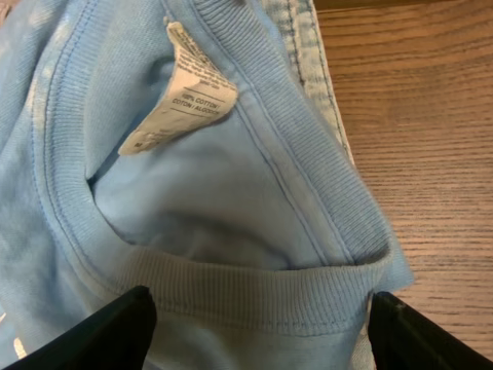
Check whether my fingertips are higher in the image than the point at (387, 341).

Yes

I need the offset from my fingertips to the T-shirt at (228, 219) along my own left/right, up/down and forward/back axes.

Left by 0.012 m, then up by 0.008 m, then forward by 0.032 m

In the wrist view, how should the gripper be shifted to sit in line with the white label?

Left by 0.020 m, then up by 0.050 m

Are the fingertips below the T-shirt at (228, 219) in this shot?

Yes

